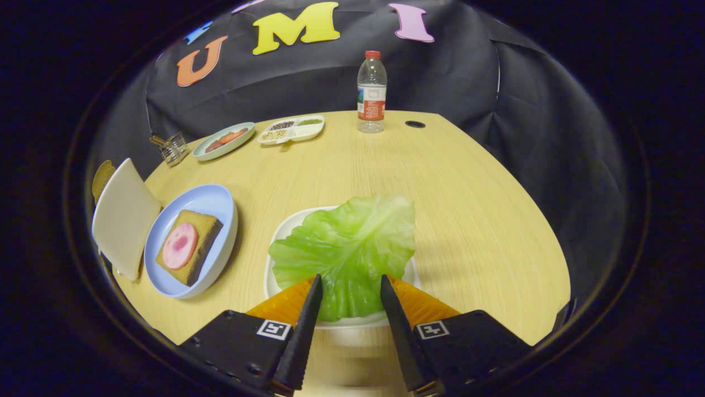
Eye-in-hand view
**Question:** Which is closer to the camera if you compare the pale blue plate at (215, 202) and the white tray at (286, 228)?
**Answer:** white tray

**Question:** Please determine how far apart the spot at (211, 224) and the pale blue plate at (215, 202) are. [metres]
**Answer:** 0.072

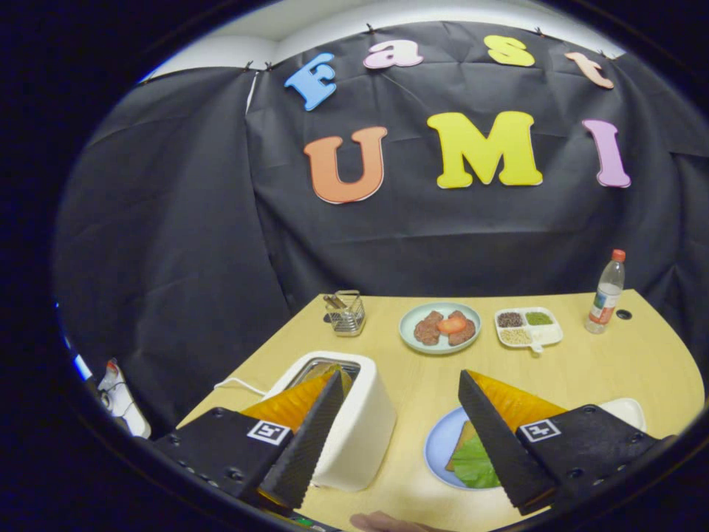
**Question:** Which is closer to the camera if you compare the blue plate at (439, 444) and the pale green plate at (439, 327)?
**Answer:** blue plate

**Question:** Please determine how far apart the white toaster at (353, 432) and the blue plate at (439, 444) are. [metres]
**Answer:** 0.168

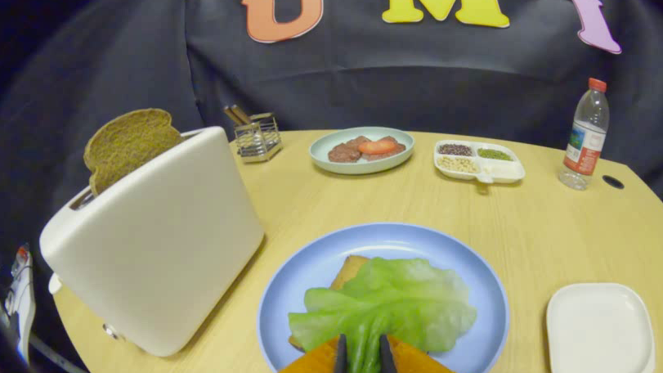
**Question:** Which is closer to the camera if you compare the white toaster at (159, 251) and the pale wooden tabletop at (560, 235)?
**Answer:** white toaster

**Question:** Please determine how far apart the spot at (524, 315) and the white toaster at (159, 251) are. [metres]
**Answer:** 0.314

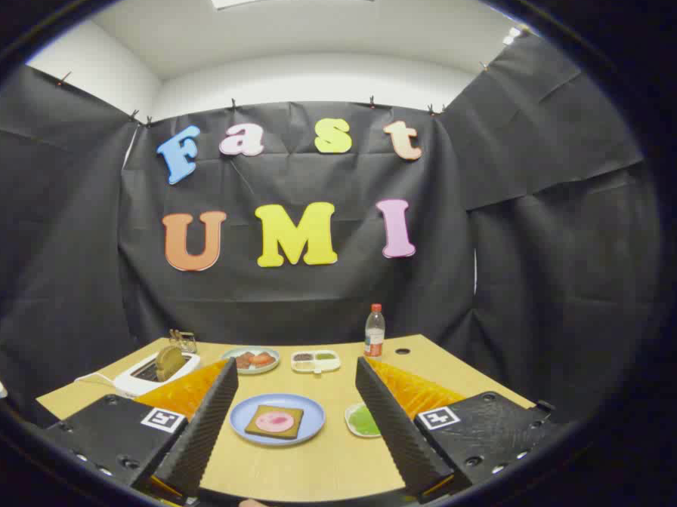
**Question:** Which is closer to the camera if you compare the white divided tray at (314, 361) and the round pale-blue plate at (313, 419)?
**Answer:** round pale-blue plate

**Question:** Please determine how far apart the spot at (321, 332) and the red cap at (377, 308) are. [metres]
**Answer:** 0.412

